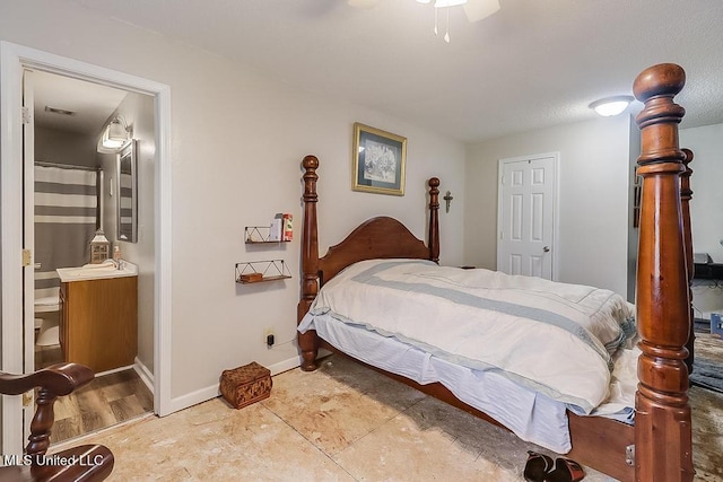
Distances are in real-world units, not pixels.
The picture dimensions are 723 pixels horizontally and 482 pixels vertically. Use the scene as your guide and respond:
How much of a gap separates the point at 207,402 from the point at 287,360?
659 mm

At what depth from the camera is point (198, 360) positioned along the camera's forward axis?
86.5 inches

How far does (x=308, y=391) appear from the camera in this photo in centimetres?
234

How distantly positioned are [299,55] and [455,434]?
2586mm

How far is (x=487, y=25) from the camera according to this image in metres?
1.86

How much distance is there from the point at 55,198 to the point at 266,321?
3.26 m

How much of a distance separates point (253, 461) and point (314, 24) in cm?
239

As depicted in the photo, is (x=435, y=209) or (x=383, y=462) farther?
(x=435, y=209)

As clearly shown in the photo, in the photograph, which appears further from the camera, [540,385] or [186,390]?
[186,390]

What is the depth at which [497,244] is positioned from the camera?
4.23 meters

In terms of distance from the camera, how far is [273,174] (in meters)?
2.55

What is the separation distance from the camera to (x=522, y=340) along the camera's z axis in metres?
1.48

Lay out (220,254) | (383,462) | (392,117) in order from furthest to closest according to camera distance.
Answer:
1. (392,117)
2. (220,254)
3. (383,462)

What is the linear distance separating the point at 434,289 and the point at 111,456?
167cm

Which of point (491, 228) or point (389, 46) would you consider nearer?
point (389, 46)

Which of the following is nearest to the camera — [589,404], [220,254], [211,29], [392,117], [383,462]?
[589,404]

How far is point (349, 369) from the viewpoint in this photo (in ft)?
8.89

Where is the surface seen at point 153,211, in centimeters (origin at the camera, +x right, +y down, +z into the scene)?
(-154, -22, 239)

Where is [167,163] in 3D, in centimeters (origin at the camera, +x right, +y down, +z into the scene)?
(-120, -48, 201)

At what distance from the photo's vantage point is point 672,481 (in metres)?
0.95

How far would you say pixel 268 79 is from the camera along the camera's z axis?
98.5 inches

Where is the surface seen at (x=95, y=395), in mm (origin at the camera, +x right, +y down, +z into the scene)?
(-1879, 1093, 2287)

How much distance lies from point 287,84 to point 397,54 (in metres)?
0.94
